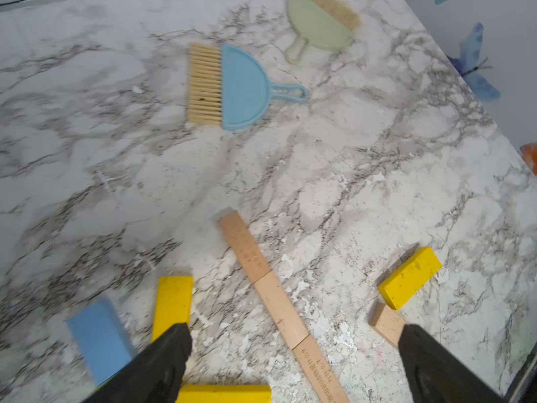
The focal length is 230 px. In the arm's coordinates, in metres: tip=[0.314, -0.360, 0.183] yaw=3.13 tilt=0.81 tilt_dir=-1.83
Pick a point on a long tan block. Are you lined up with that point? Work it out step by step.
Long tan block: pixel (293, 330)
Spot straight below the gripper: (255, 302)
Gap right in the image ~ 0.039 m
Gap up in the image ~ -0.027 m
Image right, in the arm's axes = (cos(yaw), sin(yaw)) = (cos(3.13), sin(3.13)) = (-1.000, 0.012)
Image up, in the arm's axes = (-sin(yaw), cos(yaw)) = (-0.012, -1.000)
Move = gap right * image right + gap up * image up = 0.039 * (-1.000, 0.012) + (-0.027) * (-0.012, -1.000) = (-0.039, 0.027) m
Target = tip + move = (0.314, -0.360) + (-0.039, 0.027) = (0.275, -0.333) m
Distance to move = sqrt((-0.039)**2 + 0.027**2) = 0.047 m
Lined up (within 0.02 m)? 0.047 >= 0.02, so no
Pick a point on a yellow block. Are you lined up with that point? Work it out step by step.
Yellow block: pixel (418, 269)
Spot straight below the gripper: (255, 302)
Gap right in the image ~ 0.203 m
Gap up in the image ~ 0.033 m
Image right, in the arm's axes = (cos(yaw), sin(yaw)) = (cos(3.13), sin(3.13)) = (-1.000, 0.012)
Image up, in the arm's axes = (-sin(yaw), cos(yaw)) = (-0.012, -1.000)
Move = gap right * image right + gap up * image up = 0.203 * (-1.000, 0.012) + 0.033 * (-0.012, -1.000) = (-0.203, -0.031) m
Target = tip + move = (0.314, -0.360) + (-0.203, -0.031) = (0.111, -0.391) m
Distance to move = sqrt((-0.203)**2 + (-0.031)**2) = 0.205 m
Lined up (within 0.02 m)? 0.205 >= 0.02, so no
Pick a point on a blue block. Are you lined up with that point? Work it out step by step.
Blue block: pixel (107, 350)
Spot straight below the gripper: (255, 302)
Gap right in the image ~ -0.129 m
Gap up in the image ~ -0.032 m
Image right, in the arm's axes = (cos(yaw), sin(yaw)) = (cos(3.13), sin(3.13)) = (-1.000, 0.012)
Image up, in the arm's axes = (-sin(yaw), cos(yaw)) = (-0.012, -1.000)
Move = gap right * image right + gap up * image up = -0.129 * (-1.000, 0.012) + (-0.032) * (-0.012, -1.000) = (0.129, 0.030) m
Target = tip + move = (0.314, -0.360) + (0.129, 0.030) = (0.443, -0.330) m
Distance to move = sqrt(0.129**2 + 0.030**2) = 0.132 m
Lined up (within 0.02 m)? 0.132 >= 0.02, so no
